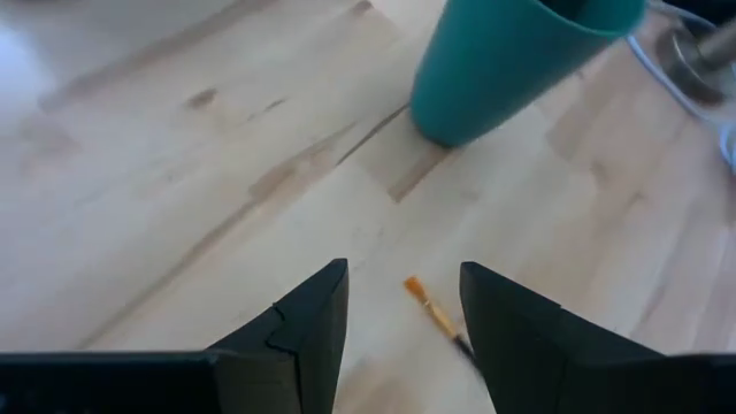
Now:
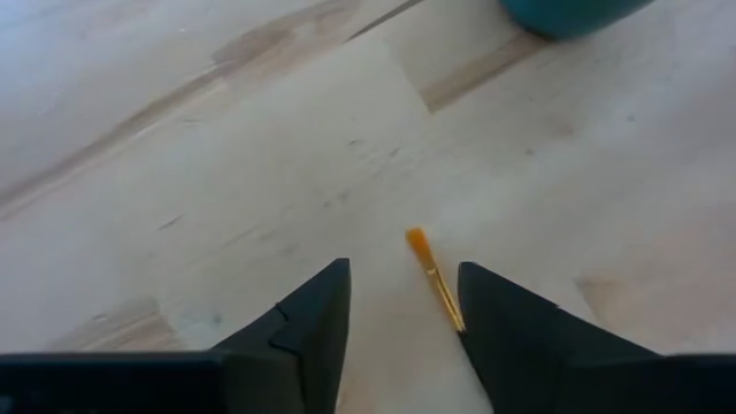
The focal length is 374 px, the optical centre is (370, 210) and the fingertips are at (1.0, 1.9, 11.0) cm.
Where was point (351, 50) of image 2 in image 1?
[337, 173]
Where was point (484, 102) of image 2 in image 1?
[425, 191]
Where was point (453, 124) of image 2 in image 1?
[411, 208]
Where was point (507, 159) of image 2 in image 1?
[448, 222]
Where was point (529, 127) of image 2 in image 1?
[454, 201]
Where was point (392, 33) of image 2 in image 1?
[360, 159]
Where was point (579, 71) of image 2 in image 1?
[471, 163]
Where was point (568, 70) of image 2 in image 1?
[465, 163]
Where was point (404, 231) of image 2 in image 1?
[402, 281]
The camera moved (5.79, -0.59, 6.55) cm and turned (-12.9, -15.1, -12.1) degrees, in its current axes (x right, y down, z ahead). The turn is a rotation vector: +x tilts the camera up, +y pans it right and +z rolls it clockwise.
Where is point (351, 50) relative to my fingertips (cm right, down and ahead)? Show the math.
In image 1: (337, 173)
Lens distortion: small
With the camera's turn undone = (337, 173) rotated by (12.9, 15.1, 12.1) degrees = (455, 88)
Shift in x = 455 - 351 = 104 px
Pixels from centre = 455 - 370 = 85 px
Depth = (focal length * move right - pixels from centre * move ahead) / shift = (374 * 5.79 - 85 * 6.55) / 104 = (2165.46 - 556.75) / 104 = 1608.71 / 104 = 15.5 cm
Right of the camera = (x - centre x) * depth / focal length = (351 - 370) * 15.5 / 374 = -0.8 cm
Down from the camera = (y - centre y) * depth / focal length = (50 - 210) * 15.5 / 374 = -6.6 cm
Offset = (right, down, depth) - fingertips = (-0.8, -6.6, 15.5) - (1.0, 1.9, 11.0) = (-1.8, -8.5, 4.5) cm
Between the fingers? no
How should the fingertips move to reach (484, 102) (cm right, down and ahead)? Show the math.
In image 1: (425, 191)
Lens distortion: small
With the camera's turn undone = (425, 191) rotated by (12.9, 15.1, 12.1) degrees = (549, 124)
Shift in x = 549 - 484 = 65 px
Pixels from centre = 549 - 370 = 179 px
Depth = (focal length * move right - pixels from centre * move ahead) / shift = (374 * 5.79 - 179 * 6.55) / 65 = (2165.46 - 1172.45) / 65 = 993.01 / 65 = 15.3 cm
Right of the camera = (x - centre x) * depth / focal length = (484 - 370) * 15.3 / 374 = 4.7 cm
Down from the camera = (y - centre y) * depth / focal length = (102 - 210) * 15.3 / 374 = -4.4 cm
Offset = (right, down, depth) - fingertips = (4.7, -4.4, 15.3) - (1.0, 1.9, 11.0) = (3.7, -6.3, 4.3) cm
Between the fingers? no
